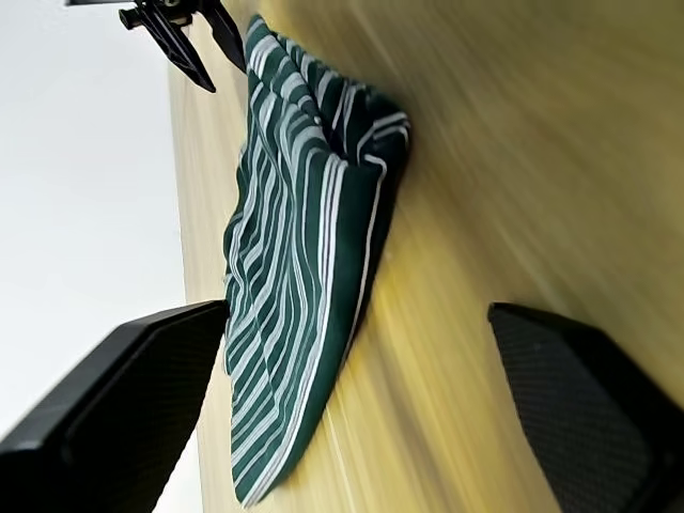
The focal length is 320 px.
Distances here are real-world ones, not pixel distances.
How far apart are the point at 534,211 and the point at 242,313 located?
0.813ft

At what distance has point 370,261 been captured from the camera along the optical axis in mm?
149

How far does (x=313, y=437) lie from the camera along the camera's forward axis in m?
0.197

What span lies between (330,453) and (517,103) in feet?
0.590

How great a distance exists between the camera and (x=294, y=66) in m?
0.182

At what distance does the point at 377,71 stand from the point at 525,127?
88 mm

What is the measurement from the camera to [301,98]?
0.170 meters

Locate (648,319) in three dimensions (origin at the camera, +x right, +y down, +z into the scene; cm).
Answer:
(6.5, 0.9, 7.0)

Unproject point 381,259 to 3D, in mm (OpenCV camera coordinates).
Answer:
(15, -8, 147)

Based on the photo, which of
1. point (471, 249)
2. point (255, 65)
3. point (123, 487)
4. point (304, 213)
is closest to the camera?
point (123, 487)

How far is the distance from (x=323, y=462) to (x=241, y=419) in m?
0.105

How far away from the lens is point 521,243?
94 mm

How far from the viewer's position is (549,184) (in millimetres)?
87

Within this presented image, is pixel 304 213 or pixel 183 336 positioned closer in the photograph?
pixel 183 336

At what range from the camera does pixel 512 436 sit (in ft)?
0.312

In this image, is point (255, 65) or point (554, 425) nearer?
point (554, 425)

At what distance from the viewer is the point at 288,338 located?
0.202 metres

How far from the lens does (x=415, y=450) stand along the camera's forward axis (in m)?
0.128

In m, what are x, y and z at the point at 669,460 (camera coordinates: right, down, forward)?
(0.045, 0.025, 0.043)

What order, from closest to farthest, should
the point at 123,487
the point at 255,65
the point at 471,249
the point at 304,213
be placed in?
the point at 123,487
the point at 471,249
the point at 304,213
the point at 255,65

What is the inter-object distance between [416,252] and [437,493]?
0.089 metres

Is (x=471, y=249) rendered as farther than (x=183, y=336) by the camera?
Yes

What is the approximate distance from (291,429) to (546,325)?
0.171 m
